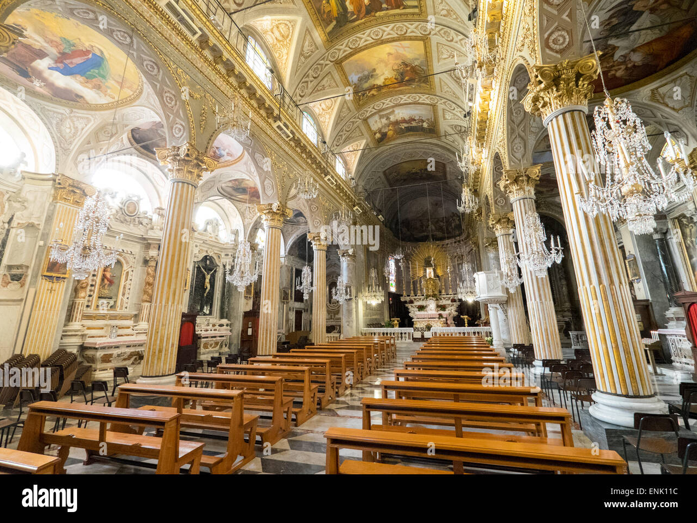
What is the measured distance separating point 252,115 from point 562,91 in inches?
294

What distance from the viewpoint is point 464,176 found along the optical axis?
15056 millimetres

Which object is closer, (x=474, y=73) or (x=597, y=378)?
(x=597, y=378)

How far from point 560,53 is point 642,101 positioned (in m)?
4.38

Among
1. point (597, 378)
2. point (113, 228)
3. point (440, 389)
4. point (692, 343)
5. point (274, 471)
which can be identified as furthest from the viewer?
point (113, 228)

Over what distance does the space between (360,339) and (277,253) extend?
13.7 feet

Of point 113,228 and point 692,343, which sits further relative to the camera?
point 113,228

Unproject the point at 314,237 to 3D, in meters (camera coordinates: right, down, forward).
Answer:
(-1.48, -1.07, 13.07)

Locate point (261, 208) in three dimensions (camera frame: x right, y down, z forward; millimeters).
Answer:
(-2907, -1786, 9983)

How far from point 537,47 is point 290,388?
6844mm

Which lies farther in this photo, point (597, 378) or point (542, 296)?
point (542, 296)

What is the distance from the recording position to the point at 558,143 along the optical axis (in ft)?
14.6

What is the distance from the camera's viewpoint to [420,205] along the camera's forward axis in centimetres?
2519

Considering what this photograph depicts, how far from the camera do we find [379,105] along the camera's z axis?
46.3 feet

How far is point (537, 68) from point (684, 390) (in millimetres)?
4654

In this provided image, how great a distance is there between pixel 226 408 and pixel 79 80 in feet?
30.3

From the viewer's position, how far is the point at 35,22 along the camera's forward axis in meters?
6.25

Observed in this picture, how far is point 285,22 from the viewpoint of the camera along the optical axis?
9376 mm

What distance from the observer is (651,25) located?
536 centimetres

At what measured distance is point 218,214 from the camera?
1514cm

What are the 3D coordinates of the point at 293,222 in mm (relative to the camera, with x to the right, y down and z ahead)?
(-3418, -2418, 18673)

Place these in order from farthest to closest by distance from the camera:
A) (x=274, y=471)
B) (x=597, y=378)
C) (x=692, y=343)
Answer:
(x=692, y=343) → (x=597, y=378) → (x=274, y=471)

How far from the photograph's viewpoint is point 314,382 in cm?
552
